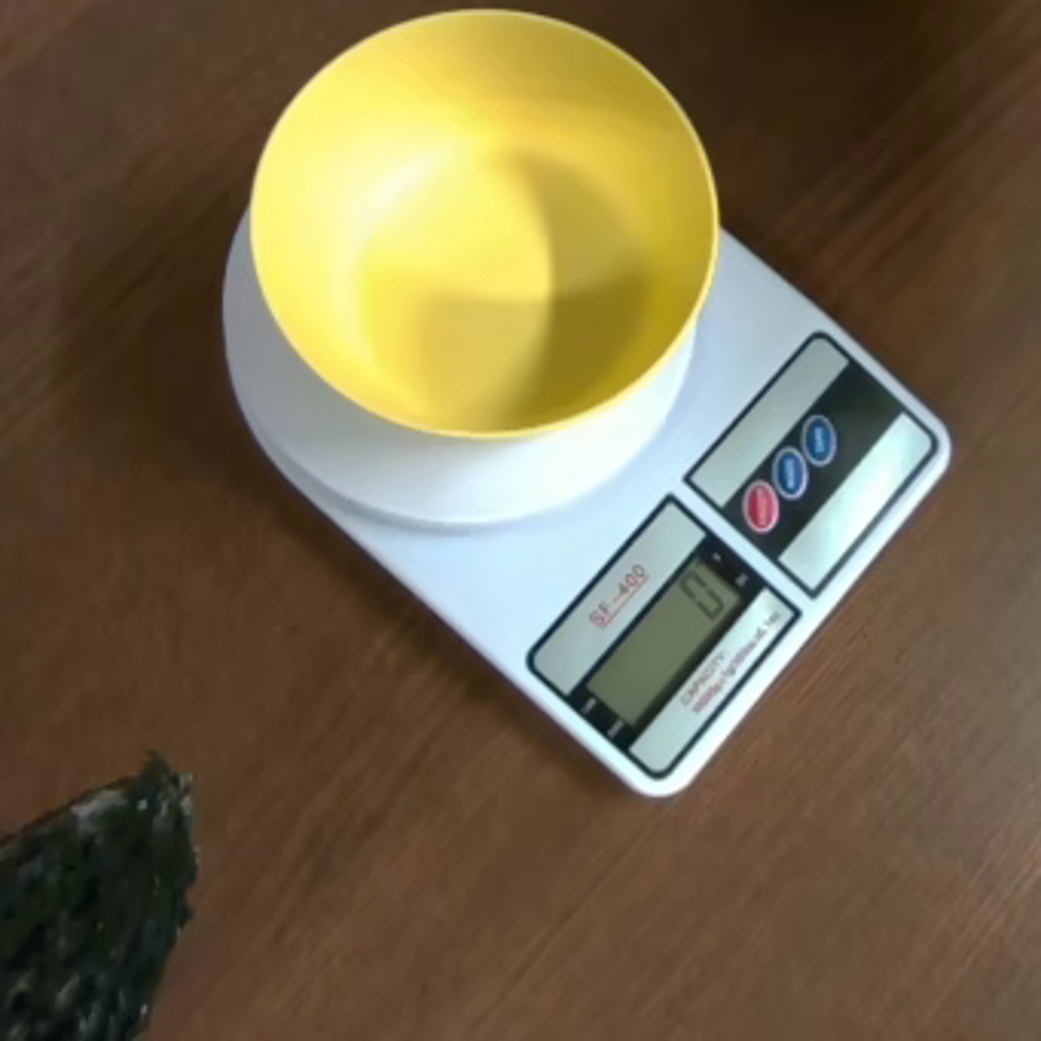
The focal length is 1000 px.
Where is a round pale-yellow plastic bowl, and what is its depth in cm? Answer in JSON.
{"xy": [486, 206], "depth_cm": 30.0}
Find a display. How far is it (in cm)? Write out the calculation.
Position in the image: (697, 602)
Endpoints: (609, 704), (720, 574)
Size in the image = √((720 - 609)² + (704 - 574)²) = 171 px
True size ≈ 5.2 cm
Depth = focal length × true size / size in the image = 1000 × 5.2 / 171 = 30.4 cm
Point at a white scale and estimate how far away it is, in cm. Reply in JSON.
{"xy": [636, 551], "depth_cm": 30.4}
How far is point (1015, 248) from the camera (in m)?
0.359
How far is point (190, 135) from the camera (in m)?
0.346
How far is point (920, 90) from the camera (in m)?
0.370
